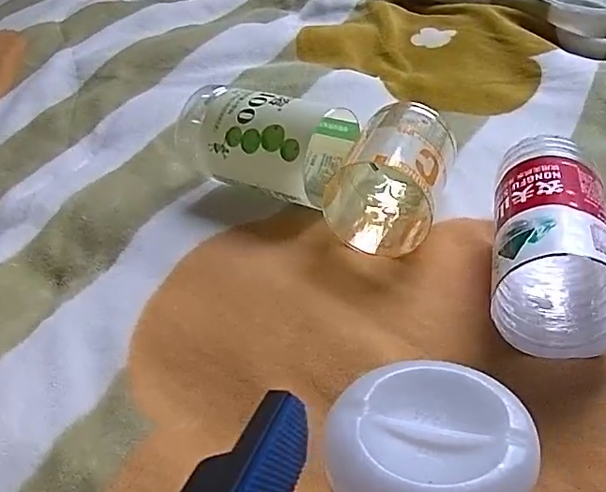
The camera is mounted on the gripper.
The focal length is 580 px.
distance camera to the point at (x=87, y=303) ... 30.4 cm
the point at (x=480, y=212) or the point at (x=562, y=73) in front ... The point at (x=480, y=212)
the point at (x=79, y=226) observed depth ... 35.6 cm
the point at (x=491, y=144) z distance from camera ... 39.0 cm
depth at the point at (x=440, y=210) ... 33.7 cm
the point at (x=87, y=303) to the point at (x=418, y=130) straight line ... 20.6 cm
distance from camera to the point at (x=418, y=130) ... 31.0 cm
